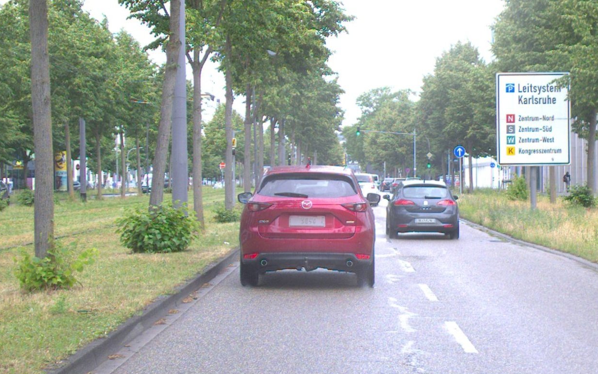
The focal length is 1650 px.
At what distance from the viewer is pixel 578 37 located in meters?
56.8

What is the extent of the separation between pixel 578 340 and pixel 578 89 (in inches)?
1528

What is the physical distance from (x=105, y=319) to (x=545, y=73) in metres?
40.0

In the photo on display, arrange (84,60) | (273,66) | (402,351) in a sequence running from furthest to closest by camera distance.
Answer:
1. (84,60)
2. (273,66)
3. (402,351)

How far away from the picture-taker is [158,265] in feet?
75.5

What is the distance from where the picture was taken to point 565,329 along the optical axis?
1642 cm

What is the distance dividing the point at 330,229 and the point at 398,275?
11.8 ft

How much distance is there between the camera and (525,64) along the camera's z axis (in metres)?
66.6

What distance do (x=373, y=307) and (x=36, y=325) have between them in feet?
17.7

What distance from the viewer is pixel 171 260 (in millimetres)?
24510

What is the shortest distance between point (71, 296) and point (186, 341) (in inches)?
103

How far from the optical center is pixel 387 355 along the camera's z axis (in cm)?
1430

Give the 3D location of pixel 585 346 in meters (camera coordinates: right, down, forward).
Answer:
(2.57, 1.43, 14.77)

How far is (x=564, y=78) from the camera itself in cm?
5337

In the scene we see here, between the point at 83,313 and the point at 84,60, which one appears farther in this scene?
the point at 84,60

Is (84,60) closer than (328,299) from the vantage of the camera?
No

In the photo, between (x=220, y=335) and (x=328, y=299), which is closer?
(x=220, y=335)

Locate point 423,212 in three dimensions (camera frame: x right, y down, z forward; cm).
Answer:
(303, 62, 3993)

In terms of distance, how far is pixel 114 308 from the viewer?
16181 millimetres

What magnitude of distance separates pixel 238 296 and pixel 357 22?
3877 cm

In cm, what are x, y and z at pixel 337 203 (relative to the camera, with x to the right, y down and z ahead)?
(49, 21, 2119)

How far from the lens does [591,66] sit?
46.5m

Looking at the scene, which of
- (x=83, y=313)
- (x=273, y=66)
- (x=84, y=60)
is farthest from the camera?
(x=84, y=60)
